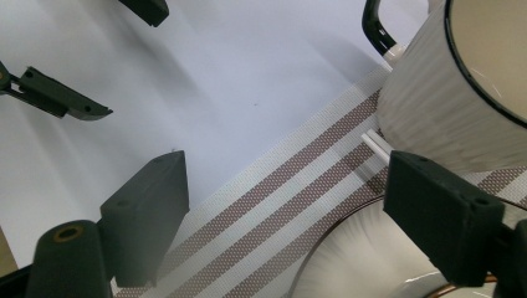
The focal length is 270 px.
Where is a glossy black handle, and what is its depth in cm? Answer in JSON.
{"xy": [378, 35], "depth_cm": 17.7}
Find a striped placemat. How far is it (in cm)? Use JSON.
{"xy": [247, 236], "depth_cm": 18.6}
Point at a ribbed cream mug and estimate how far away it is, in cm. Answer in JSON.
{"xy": [453, 107], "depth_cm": 10.9}
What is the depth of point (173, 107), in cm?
21.6
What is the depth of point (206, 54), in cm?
22.3
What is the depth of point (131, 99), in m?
0.22
